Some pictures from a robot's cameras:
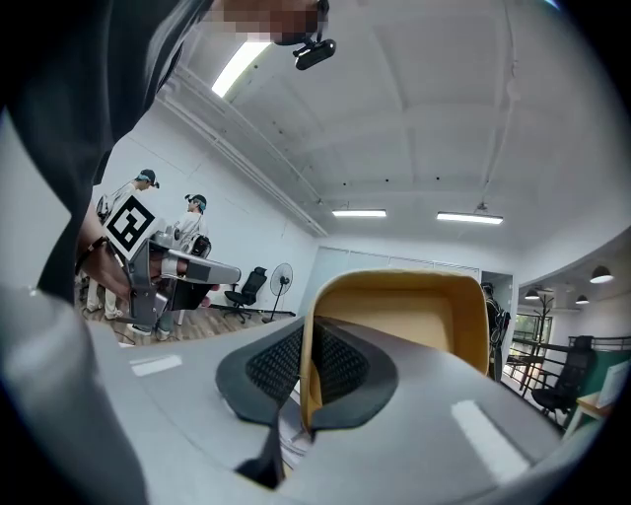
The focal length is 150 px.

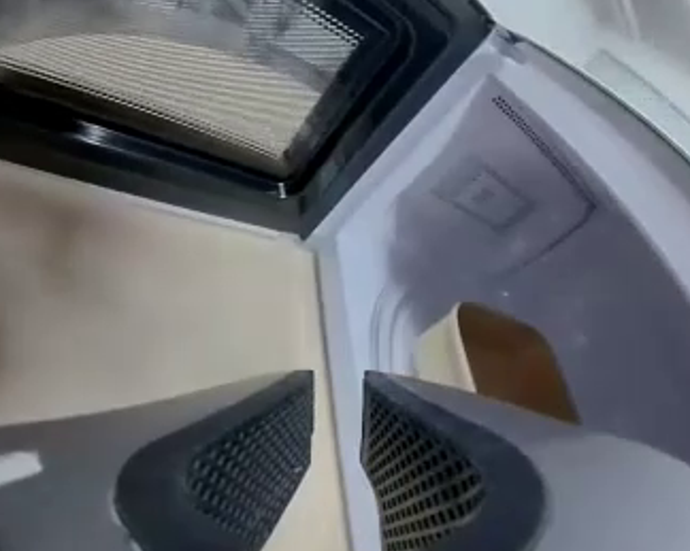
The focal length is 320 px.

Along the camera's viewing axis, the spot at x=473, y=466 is 0.06 m out.
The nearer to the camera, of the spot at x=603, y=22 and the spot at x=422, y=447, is the spot at x=422, y=447.
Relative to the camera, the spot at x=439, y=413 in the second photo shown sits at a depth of 0.08 m.
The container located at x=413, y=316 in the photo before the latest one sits 0.12 m from the camera.
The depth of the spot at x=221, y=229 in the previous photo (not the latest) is 2.83 m.
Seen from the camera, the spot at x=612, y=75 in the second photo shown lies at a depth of 2.74 m.
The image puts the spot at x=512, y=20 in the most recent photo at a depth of 2.55 m.
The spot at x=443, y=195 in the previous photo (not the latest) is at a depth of 2.85 m.
